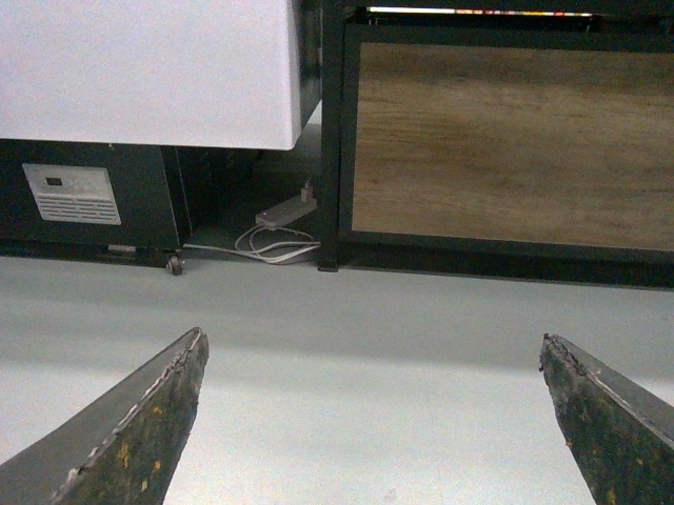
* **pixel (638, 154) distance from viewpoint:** 82.6 cm
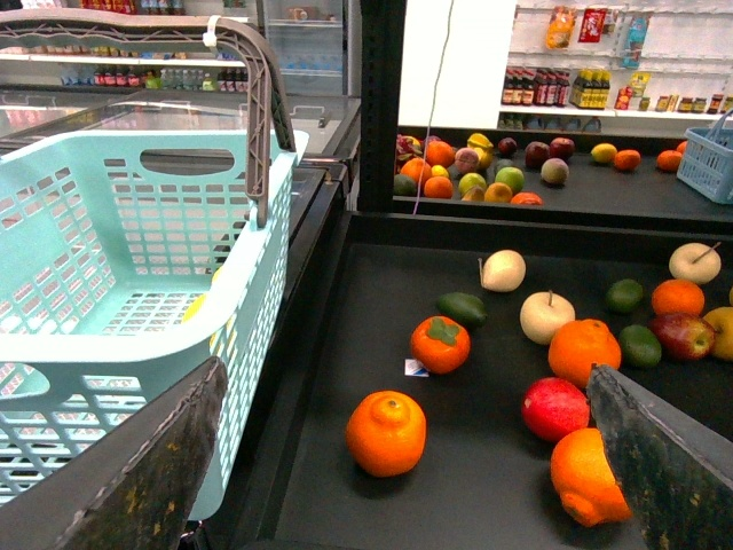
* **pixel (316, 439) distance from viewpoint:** 56.5 cm
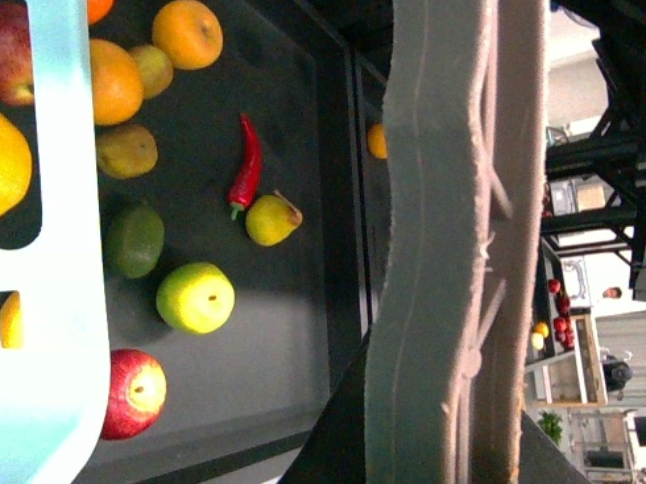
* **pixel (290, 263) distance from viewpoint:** 83.8 cm
